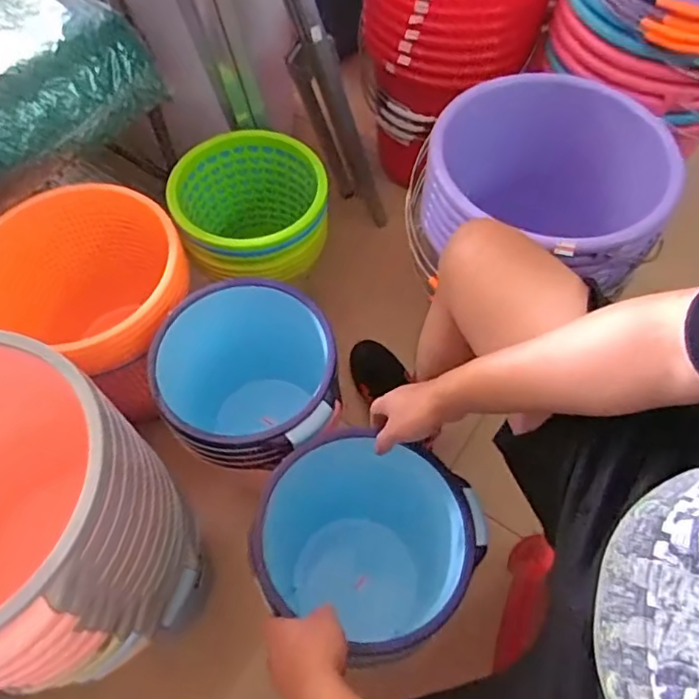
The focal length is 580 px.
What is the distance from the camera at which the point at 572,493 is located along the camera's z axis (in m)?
0.529

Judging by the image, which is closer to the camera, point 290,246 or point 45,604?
point 45,604

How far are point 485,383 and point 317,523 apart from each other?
463mm

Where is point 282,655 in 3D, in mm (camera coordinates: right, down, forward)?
(-58, 265, 499)

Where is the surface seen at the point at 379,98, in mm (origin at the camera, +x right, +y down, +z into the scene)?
(60, -504, 1161)

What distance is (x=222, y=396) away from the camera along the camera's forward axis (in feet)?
3.116

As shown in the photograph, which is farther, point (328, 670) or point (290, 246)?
point (290, 246)

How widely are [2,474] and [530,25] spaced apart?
3.385ft

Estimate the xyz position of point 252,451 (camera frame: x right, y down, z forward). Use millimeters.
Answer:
(-122, 127, 720)

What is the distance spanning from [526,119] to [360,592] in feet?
2.509

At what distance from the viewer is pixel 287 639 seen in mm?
512

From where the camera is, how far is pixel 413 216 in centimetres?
91.2

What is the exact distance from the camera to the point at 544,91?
875 millimetres

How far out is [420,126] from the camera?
3.723 ft

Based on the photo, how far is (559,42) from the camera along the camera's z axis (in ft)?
3.297

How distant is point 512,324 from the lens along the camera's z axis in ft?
1.997

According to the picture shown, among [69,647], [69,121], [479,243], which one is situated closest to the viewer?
[69,647]

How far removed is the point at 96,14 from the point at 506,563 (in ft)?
3.540

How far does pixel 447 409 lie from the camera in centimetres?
58.0

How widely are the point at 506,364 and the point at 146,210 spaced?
62.6 cm

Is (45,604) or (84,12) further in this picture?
(84,12)

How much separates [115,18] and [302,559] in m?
0.864

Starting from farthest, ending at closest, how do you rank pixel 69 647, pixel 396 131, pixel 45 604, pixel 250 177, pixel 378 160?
pixel 378 160 > pixel 396 131 > pixel 250 177 > pixel 69 647 > pixel 45 604
